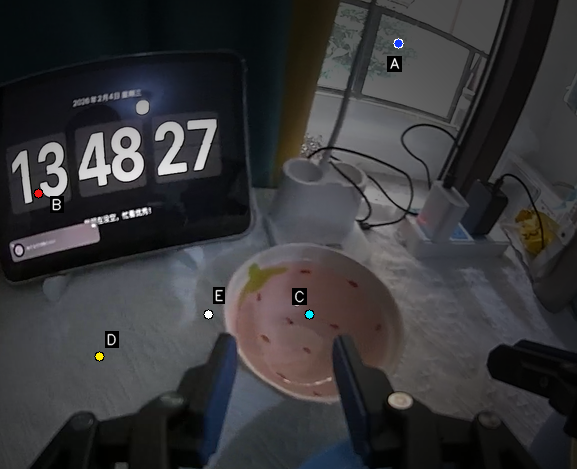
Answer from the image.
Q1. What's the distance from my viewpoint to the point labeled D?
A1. 18.0 centimetres

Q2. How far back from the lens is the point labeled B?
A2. 18.8 centimetres

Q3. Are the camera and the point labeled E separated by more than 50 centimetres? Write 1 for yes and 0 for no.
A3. 0

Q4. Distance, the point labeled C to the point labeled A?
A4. 195.6 centimetres

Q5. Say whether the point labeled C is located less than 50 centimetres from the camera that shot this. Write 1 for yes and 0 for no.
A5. 1

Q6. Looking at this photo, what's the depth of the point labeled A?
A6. 156.1 centimetres

